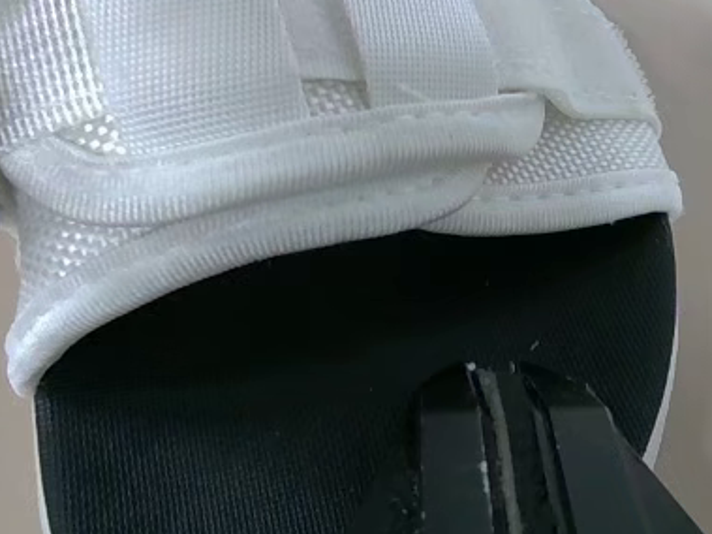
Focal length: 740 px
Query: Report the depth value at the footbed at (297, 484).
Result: 92 millimetres
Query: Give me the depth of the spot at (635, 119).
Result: 111 millimetres
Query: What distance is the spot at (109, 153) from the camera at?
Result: 84 millimetres
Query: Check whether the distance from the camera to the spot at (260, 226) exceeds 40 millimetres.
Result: yes
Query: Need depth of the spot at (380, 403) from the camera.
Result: 96 millimetres
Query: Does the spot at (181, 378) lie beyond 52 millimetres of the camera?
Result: yes
